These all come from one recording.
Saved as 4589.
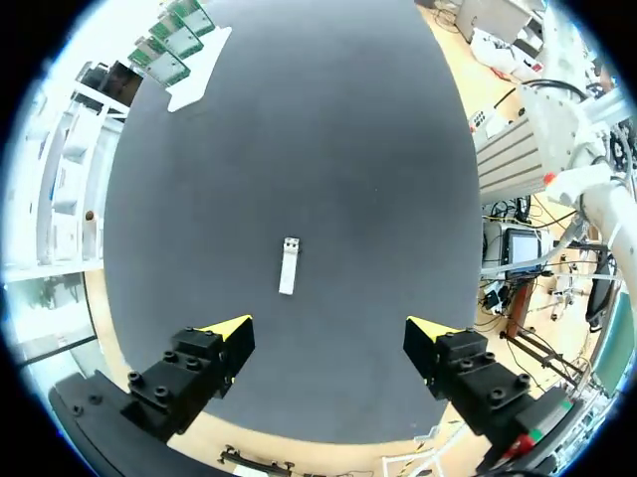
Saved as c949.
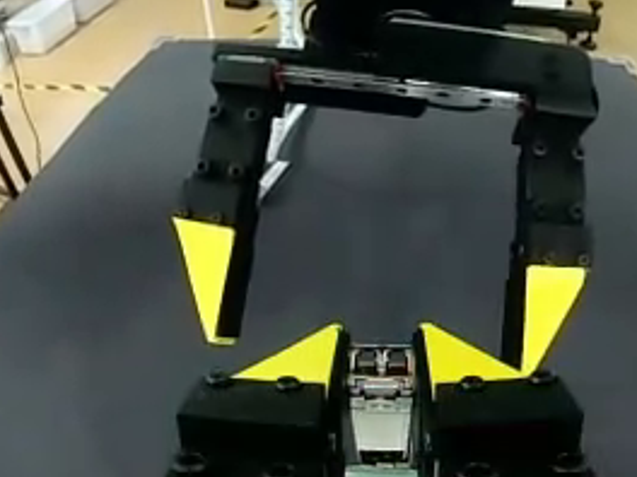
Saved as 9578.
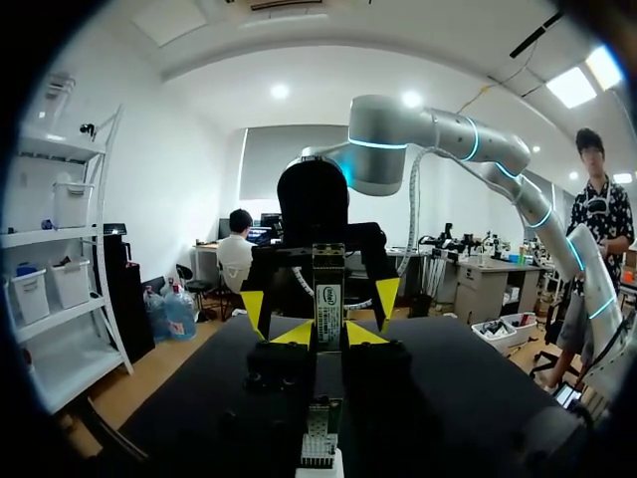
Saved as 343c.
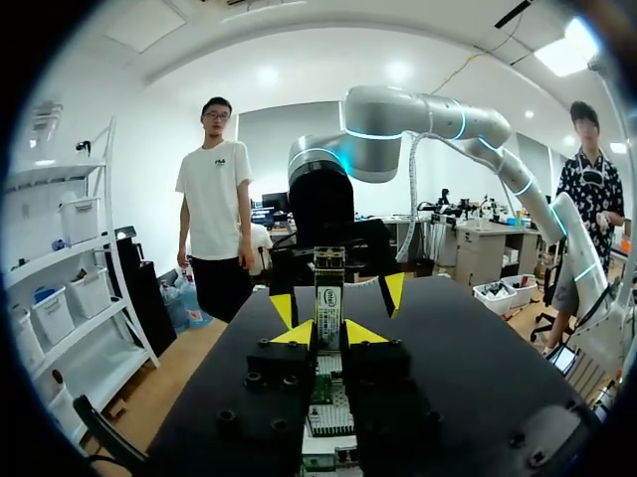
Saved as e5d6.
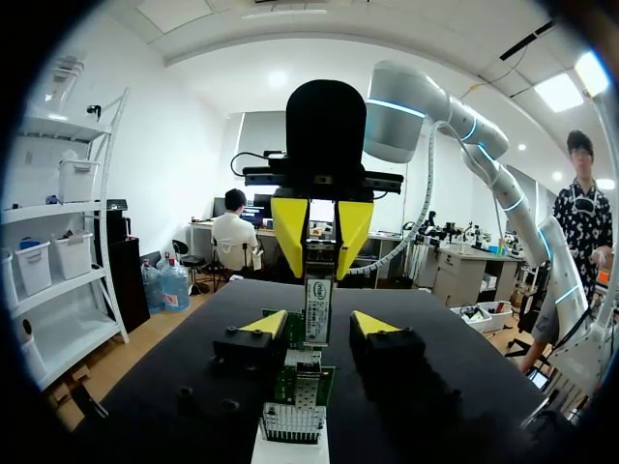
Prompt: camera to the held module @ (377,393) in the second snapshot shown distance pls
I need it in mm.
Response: 116

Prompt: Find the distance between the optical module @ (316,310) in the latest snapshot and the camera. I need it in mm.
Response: 99

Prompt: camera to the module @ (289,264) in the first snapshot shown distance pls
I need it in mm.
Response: 205

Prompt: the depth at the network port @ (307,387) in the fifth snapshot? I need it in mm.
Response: 104

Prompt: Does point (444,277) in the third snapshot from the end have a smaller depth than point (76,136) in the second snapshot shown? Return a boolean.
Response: false

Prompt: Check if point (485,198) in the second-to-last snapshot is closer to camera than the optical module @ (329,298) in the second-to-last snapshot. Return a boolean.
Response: false

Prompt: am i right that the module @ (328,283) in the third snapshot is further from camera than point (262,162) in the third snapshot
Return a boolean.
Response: false

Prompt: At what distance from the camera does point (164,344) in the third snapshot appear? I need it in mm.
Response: 1229

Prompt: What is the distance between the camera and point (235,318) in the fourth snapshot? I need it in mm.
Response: 498

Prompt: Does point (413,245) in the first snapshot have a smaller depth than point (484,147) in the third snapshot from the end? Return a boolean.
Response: true

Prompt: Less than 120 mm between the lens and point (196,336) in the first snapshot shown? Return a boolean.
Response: true

